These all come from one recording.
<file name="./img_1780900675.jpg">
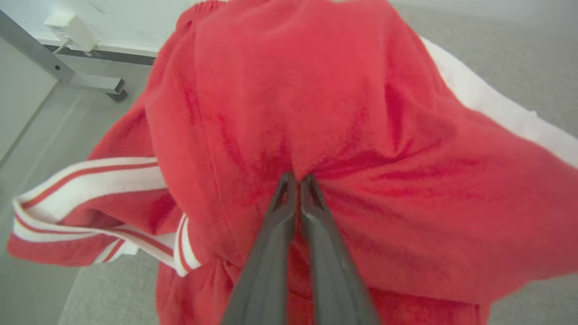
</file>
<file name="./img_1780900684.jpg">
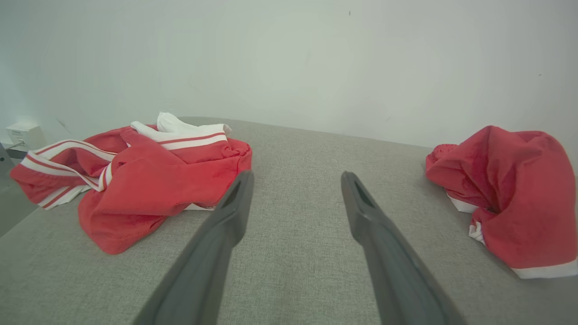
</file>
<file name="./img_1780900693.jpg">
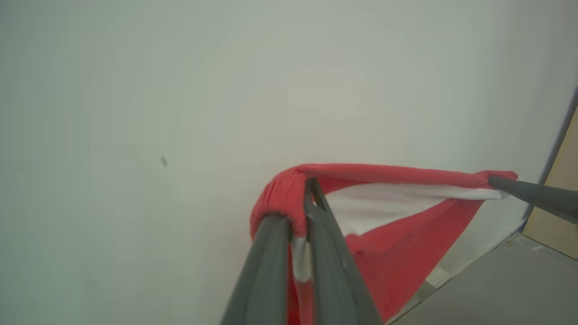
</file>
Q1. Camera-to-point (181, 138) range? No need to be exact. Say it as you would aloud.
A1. One hundred ninety-seven millimetres

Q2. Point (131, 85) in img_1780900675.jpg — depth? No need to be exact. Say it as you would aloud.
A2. Six hundred fifty-one millimetres

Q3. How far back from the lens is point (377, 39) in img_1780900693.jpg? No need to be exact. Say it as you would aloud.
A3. Two hundred seventy-five millimetres

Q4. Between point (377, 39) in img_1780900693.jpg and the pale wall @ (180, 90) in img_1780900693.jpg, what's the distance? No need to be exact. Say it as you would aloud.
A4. Two hundred forty-seven millimetres

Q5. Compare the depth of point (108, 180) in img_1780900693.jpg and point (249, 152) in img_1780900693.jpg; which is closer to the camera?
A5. Point (108, 180) in img_1780900693.jpg

